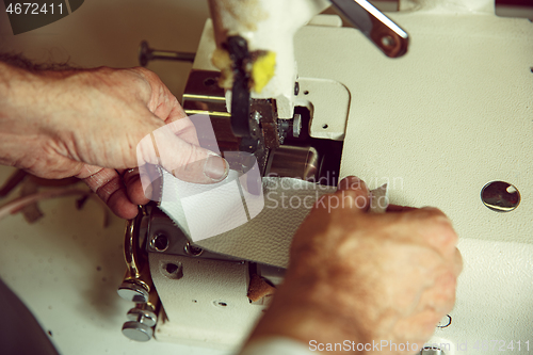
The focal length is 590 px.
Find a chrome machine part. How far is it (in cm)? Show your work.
Position in the image: (222, 119)
Edges: (186, 86), (280, 143)
Span in pixels = √((280 - 186)² + (143 - 86)²) = 110 px
True span ≈ 6.8 cm
Distance from the camera = focal length × true span / span in pixels = 590 × 6.8 / 110 = 36.5 cm
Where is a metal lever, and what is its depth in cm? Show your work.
Position in the image: (161, 54)
Edges: (139, 52), (194, 57)
Span in pixels = √((194 - 139)² + (57 - 52)²) = 55 px
True span ≈ 4.0 cm
Distance from the camera = focal length × true span / span in pixels = 590 × 4.0 / 55 = 42.9 cm
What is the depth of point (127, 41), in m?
0.552
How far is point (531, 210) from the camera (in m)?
0.304
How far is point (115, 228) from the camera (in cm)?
46.7
